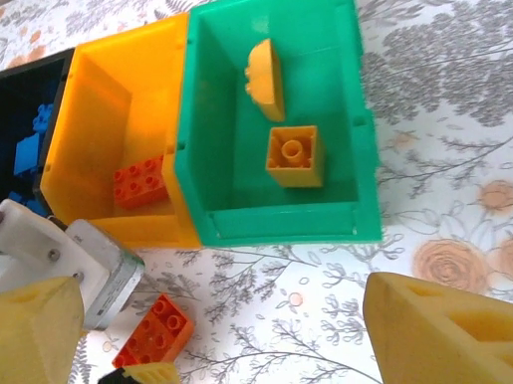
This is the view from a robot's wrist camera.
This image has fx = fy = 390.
(1) Which half of a mirrored copy of this photo contains the red-orange lego near (139, 182), left or right?
Solution: right
(2) If air were blown at the red-orange lego near (139, 182) from the outside inward toward the photo's middle, which way would the red-orange lego near (139, 182) be pushed, left or right?
Solution: right
